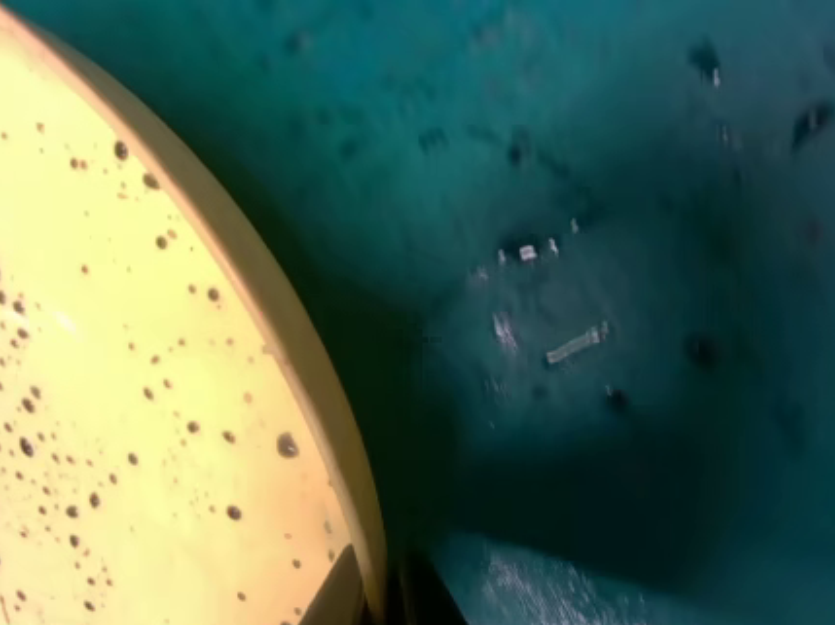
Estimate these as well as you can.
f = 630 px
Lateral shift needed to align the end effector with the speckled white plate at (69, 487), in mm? left: 62
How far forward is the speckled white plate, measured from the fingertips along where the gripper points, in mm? 30
